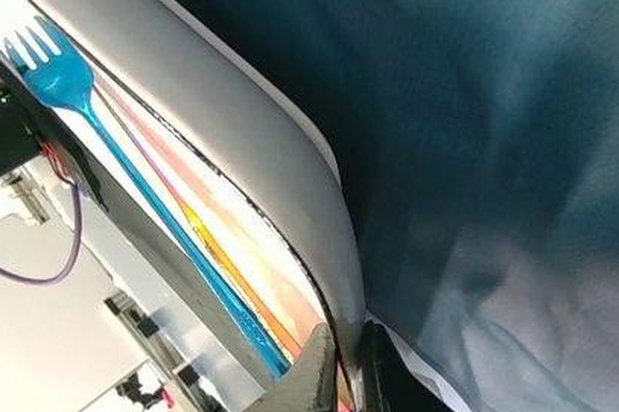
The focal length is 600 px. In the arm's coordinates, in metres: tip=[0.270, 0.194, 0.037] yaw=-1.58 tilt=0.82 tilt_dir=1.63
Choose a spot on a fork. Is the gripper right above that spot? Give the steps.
Fork: pixel (61, 79)
Where the gripper would land: (429, 268)
Error right in the image ≈ -0.161 m
Error up in the image ≈ -0.008 m, after correcting for the viewing angle (in raw pixels, the point is above the landing spot)
Image right, in the arm's axes = (cos(yaw), sin(yaw)) = (cos(-1.58), sin(-1.58)) = (-0.009, -1.000)
Image up, in the arm's axes = (-sin(yaw), cos(yaw)) = (1.000, -0.009)
Move = error right × image right + error up × image up = -0.161 × (-0.009, -1.000) + (-0.008) × (1.000, -0.009) = (-0.007, 0.161) m
Goal = tip + move = (0.270, 0.194) + (-0.007, 0.161) = (0.263, 0.355) m
Distance to move = √((-0.007)² + 0.161²) = 0.161 m
Lined up (within 0.02 m)? 0.161 ≥ 0.02, so no
